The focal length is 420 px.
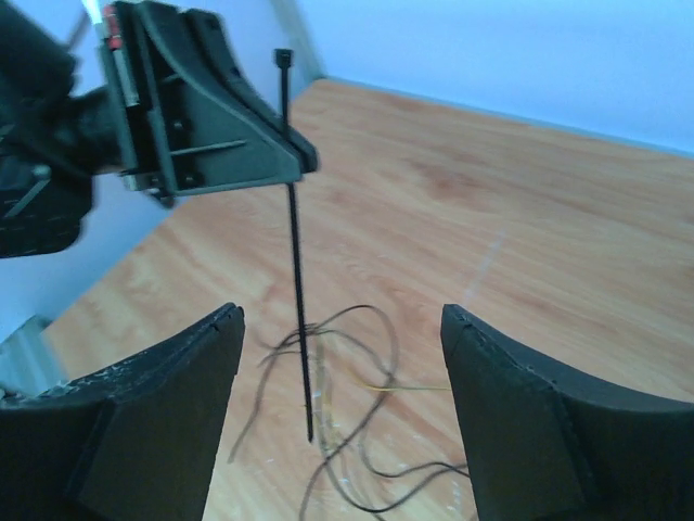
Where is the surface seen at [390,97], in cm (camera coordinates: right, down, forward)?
(8.6, -29.3, 76.7)

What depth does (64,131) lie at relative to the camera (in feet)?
0.854

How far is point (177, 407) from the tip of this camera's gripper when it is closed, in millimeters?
65

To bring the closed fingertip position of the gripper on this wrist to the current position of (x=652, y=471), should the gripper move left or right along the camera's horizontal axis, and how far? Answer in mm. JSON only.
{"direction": "right", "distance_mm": 45}

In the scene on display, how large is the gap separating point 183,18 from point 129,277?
1.899 ft

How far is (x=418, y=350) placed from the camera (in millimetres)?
465

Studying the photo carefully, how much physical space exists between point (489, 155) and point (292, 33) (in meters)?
0.504

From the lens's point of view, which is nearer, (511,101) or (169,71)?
(169,71)

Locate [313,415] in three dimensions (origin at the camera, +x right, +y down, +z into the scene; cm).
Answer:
(-3.3, 17.2, 46.1)

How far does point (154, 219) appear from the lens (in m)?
0.807

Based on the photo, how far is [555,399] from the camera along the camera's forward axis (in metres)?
0.070

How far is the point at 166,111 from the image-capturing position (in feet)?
0.743

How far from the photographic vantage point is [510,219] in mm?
526

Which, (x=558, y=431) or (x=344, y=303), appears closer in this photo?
(x=558, y=431)

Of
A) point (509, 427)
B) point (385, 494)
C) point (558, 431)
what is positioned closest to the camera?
point (558, 431)

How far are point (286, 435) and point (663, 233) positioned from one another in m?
0.462

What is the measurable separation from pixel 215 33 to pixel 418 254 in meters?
0.367

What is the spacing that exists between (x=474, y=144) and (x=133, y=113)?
0.508m

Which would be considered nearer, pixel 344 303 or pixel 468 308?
pixel 468 308

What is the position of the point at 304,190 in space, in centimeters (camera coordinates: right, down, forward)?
(-6.5, -11.0, 69.2)

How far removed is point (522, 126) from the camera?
0.614 metres

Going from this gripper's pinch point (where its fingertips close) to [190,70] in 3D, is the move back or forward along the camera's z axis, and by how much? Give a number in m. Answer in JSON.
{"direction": "forward", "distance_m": 0.068}

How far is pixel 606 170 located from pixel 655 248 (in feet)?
0.408

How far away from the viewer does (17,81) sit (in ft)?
0.775

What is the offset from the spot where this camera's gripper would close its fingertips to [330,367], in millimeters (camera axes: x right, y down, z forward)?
(-9, 107, 339)

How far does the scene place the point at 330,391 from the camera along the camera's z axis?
471 millimetres

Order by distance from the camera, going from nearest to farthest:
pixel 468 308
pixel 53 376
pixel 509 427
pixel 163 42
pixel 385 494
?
pixel 509 427 → pixel 163 42 → pixel 385 494 → pixel 468 308 → pixel 53 376
